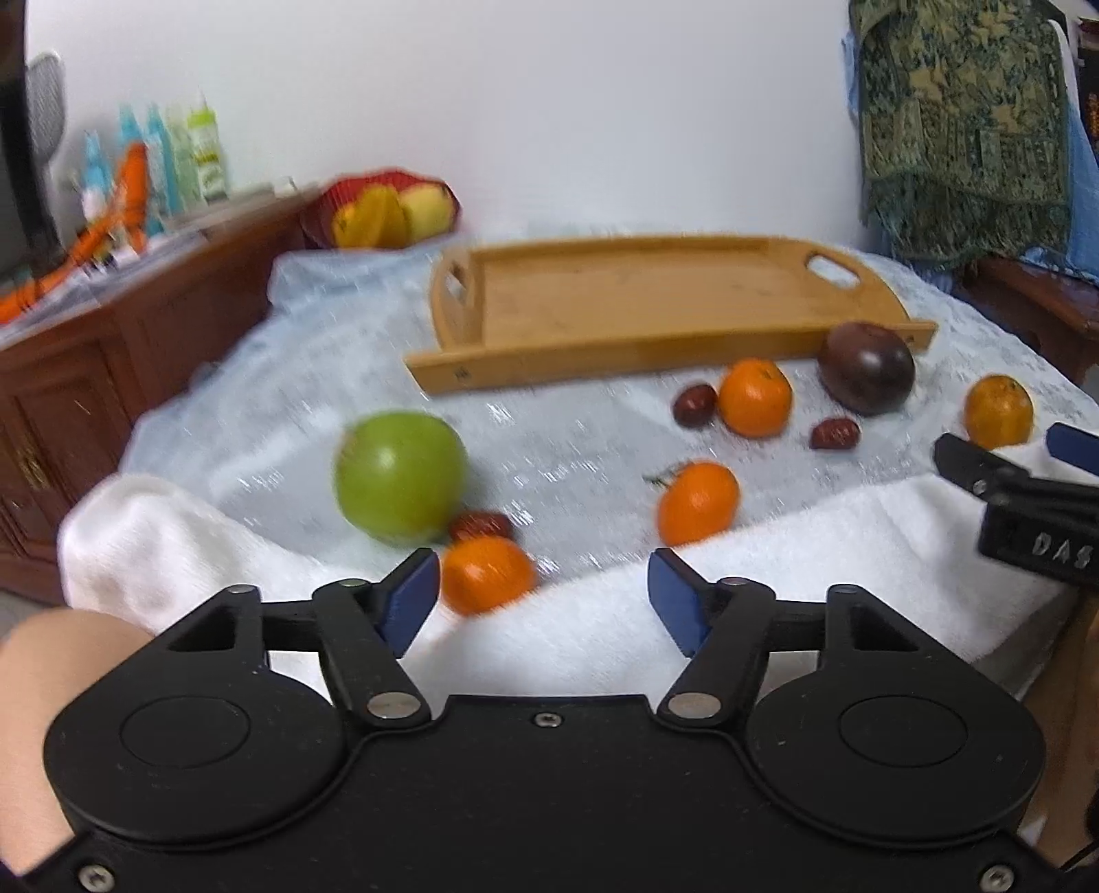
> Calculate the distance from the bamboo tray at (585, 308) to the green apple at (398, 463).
9.3 inches
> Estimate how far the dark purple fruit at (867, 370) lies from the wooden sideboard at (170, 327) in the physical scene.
21.4 inches
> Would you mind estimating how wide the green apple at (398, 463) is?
2.1 inches
